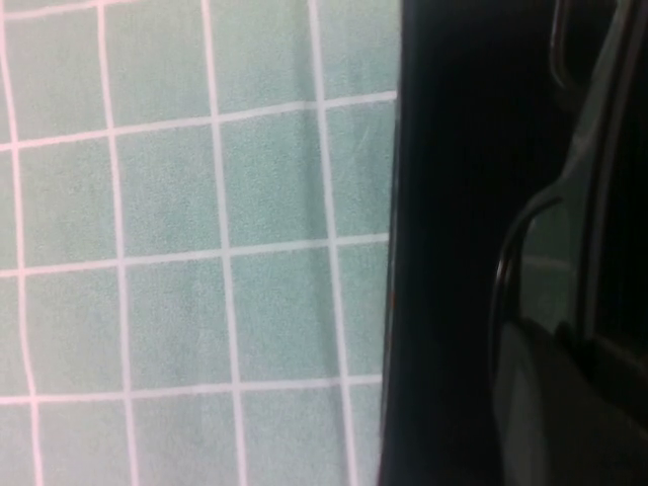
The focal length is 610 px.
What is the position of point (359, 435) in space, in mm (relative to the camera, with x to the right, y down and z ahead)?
(13, 60, 206)

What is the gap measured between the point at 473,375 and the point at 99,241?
0.454ft

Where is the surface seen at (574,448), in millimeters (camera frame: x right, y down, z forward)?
(30, 23, 73)

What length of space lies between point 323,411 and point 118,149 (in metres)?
0.119

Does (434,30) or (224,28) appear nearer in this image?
(434,30)

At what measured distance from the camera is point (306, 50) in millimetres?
211

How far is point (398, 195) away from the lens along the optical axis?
7.76 inches

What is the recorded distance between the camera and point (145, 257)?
0.221 meters

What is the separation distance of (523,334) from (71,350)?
0.563 ft

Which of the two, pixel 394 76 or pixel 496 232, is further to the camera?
pixel 394 76

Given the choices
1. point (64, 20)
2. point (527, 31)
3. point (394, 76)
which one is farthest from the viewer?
point (64, 20)

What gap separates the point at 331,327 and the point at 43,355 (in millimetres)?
108

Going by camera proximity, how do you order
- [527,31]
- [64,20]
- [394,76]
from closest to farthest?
[527,31] → [394,76] → [64,20]

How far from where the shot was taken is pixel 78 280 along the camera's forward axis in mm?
226

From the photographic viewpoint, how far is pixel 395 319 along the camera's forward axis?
196mm

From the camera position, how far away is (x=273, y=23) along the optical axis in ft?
0.699

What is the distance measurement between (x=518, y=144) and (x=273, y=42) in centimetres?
9.2

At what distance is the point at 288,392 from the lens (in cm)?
21.0

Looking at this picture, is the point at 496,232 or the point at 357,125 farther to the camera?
the point at 357,125

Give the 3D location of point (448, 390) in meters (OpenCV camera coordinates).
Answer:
(0.038, 0.041, 0.186)

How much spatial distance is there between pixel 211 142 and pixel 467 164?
0.295ft

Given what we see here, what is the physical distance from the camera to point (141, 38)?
22.2 cm

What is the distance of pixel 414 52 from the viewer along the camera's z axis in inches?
7.62
